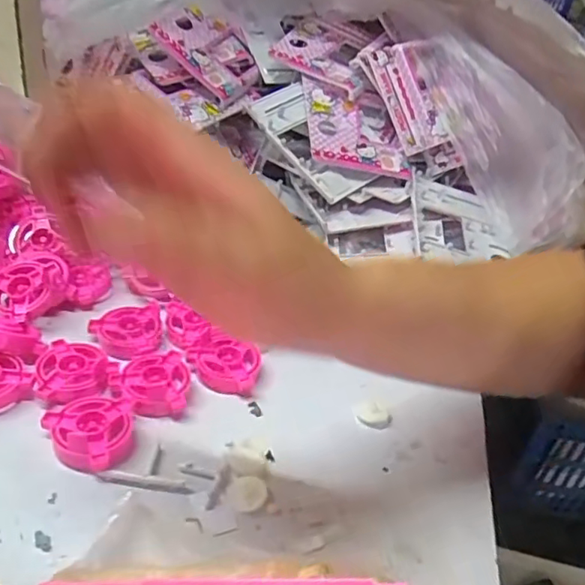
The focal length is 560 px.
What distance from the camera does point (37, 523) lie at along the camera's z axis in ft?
0.992

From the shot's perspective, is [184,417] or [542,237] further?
[542,237]

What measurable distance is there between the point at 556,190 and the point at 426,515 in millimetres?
384

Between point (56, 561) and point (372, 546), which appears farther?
point (372, 546)

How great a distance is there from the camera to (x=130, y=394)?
372 mm

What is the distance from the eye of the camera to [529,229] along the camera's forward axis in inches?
22.86

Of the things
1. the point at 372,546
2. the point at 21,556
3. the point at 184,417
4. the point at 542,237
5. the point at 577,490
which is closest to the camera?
the point at 21,556

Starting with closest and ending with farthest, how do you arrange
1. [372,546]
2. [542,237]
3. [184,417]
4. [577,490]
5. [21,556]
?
[21,556] < [372,546] < [184,417] < [542,237] < [577,490]

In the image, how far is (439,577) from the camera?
0.312 m

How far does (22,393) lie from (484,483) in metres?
0.311

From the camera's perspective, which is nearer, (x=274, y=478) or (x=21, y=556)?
(x=21, y=556)

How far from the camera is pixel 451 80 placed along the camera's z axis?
0.603 metres

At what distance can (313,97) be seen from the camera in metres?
0.594

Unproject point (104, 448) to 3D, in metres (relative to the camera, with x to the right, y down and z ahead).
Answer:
(-0.113, 0.094, 0.336)

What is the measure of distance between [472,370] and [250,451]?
14.6cm

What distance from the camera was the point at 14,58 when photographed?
20.85 inches

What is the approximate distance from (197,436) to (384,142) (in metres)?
0.393

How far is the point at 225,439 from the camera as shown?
14.45 inches

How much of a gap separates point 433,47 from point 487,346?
0.439 m

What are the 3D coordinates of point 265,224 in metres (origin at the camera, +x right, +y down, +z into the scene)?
(-0.010, -0.024, 0.202)

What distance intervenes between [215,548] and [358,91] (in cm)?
47.7

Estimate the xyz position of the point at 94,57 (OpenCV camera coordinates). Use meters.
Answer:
(-0.210, -0.249, 0.597)

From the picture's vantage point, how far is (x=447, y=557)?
1.060ft
